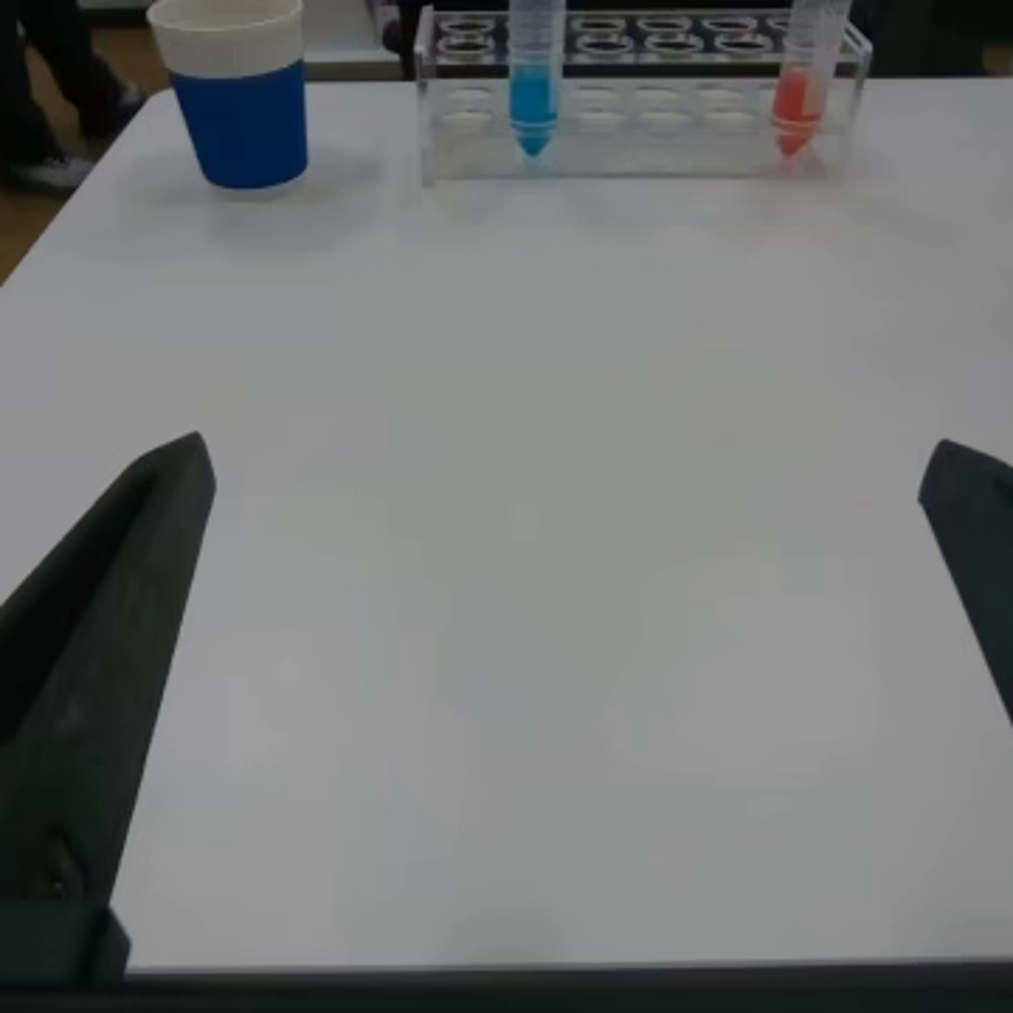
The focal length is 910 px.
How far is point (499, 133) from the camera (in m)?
0.523
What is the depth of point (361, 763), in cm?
25.0
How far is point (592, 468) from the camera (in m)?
0.337
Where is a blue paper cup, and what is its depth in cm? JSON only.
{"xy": [226, 40], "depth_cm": 43.4}
